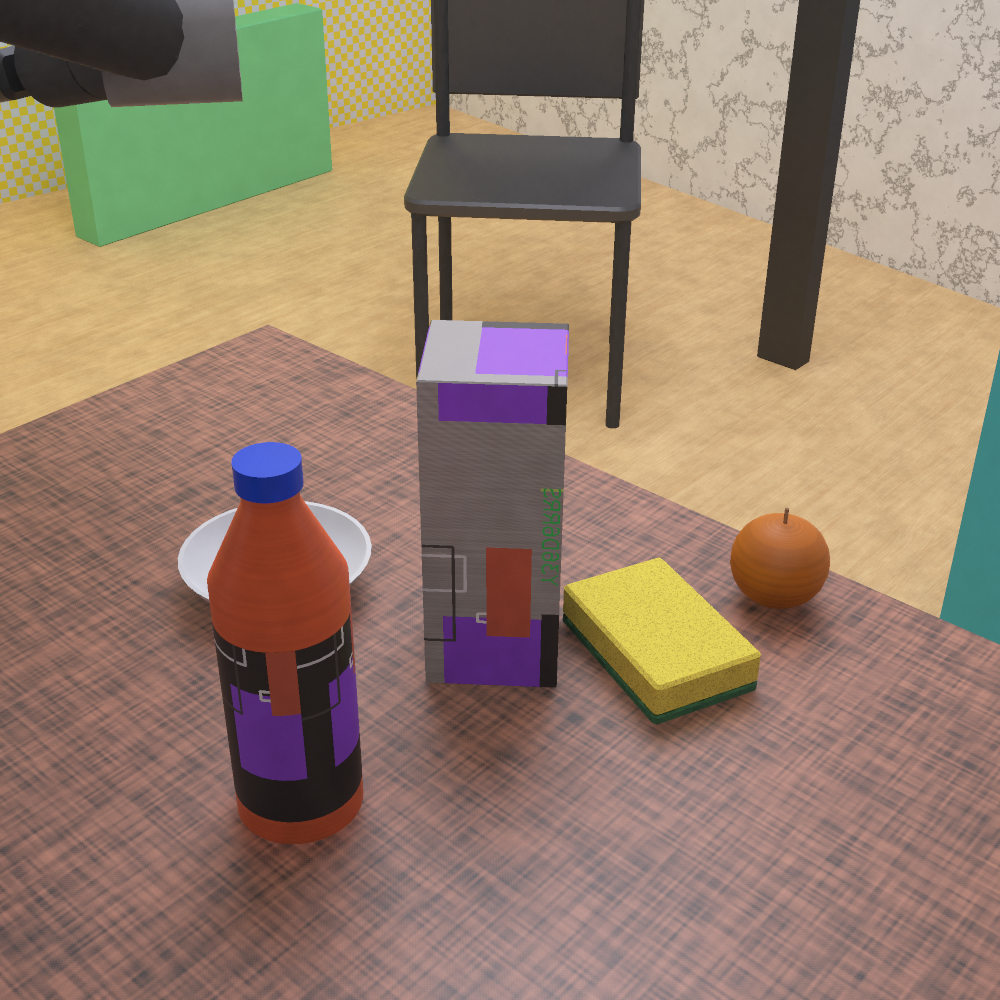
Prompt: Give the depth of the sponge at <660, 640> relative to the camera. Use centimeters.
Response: 75.9

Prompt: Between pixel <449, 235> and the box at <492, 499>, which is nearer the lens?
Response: box at <492, 499>

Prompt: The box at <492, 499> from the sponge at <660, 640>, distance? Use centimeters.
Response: 13.6

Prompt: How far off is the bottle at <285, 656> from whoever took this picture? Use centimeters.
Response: 60.3

